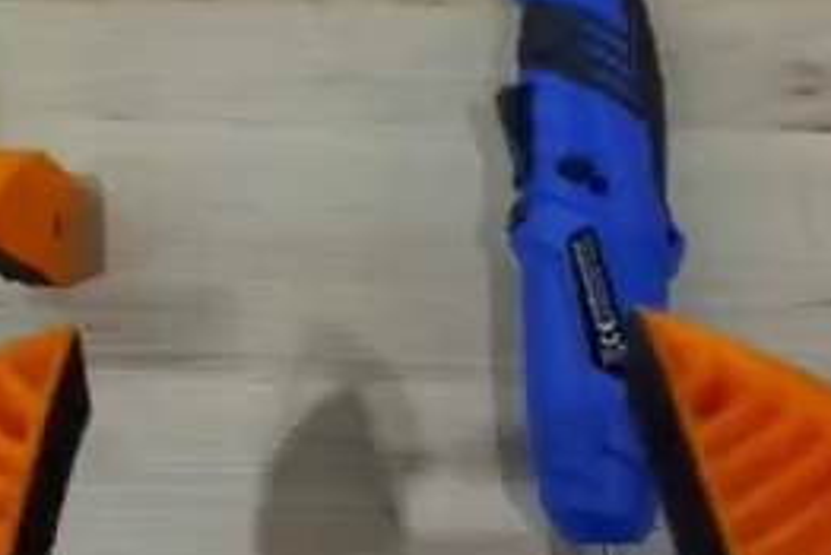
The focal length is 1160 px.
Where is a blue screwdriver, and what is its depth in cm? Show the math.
Position in the image: (594, 236)
Edges: (522, 280), (677, 265)
Apparent span = √((677 - 522)² + (280 - 265)²) = 156 px
Real span ≈ 4.9 cm
Distance from the camera = focal length · real span / apparent span = 1160 · 4.9 / 156 = 36.4 cm
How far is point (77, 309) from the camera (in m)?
0.413
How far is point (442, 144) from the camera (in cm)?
41.5
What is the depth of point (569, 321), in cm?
36.0
